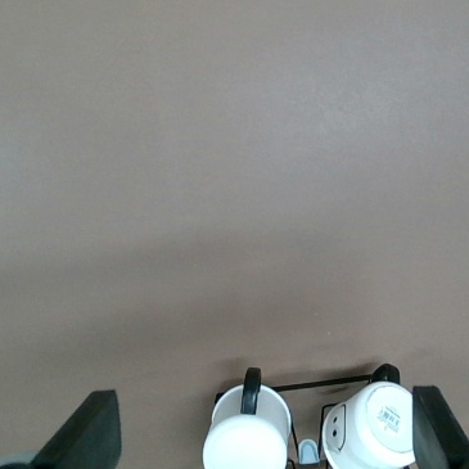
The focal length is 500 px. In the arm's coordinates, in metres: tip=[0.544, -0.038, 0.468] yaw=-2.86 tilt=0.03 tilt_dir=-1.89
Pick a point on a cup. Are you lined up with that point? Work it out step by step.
Cup: pixel (247, 441)
Spot straight below the gripper: (282, 227)
Gap right in the picture ≈ -0.038 m
Gap up in the picture ≈ -0.203 m
Picture right, in the arm's axes = (cos(yaw), sin(yaw)) = (cos(-2.86), sin(-2.86)) = (-0.961, -0.278)
Picture up, in the arm's axes = (-sin(yaw), cos(yaw)) = (0.278, -0.961)
Move = gap right × picture right + gap up × picture up = -0.038 × (-0.961, -0.278) + (-0.203) × (0.278, -0.961) = (-0.020, 0.206) m
New position = tip + move = (0.544, -0.038) + (-0.020, 0.206) = (0.524, 0.168) m
Length of the move = √((-0.020)² + 0.206²) = 0.207 m
Lined up (within 0.02 m)? 0.207 ≥ 0.02, so no
